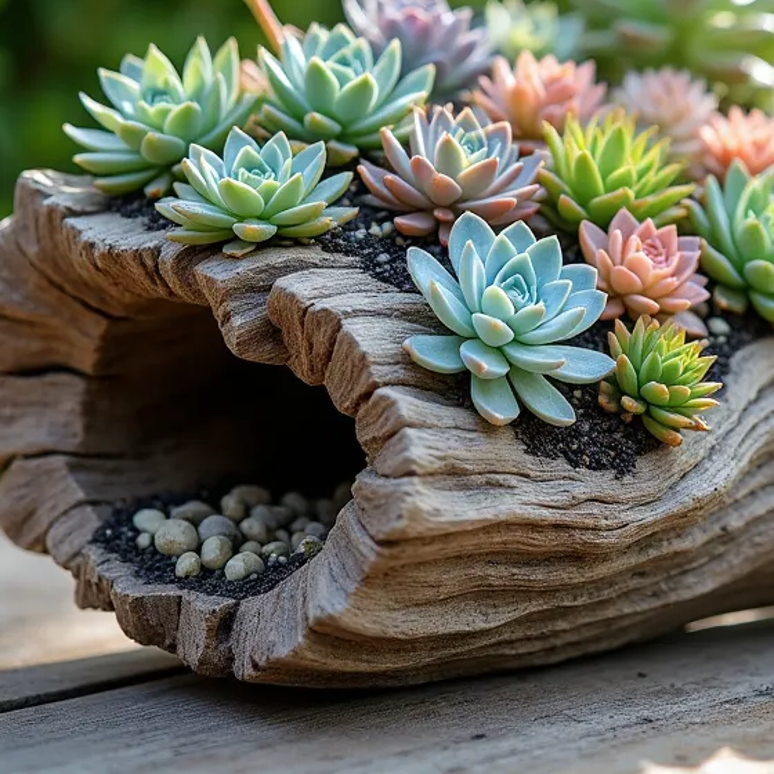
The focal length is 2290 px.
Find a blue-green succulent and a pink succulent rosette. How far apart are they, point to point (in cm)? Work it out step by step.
Blue-green succulent: at (510, 318), depth: about 71.1 cm
Pink succulent rosette: at (538, 94), depth: about 80.8 cm
Difference across the image: about 7.6 cm
Depth difference = 80.8 - 71.1 = 9.7 cm
Total distance = sqrt(difference across the image^2 + depth difference^2) = sqrt(7.6^2 + 9.7^2) = 12.3 cm
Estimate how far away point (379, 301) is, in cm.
72.5
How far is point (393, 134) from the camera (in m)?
0.772
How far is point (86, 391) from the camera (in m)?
0.810
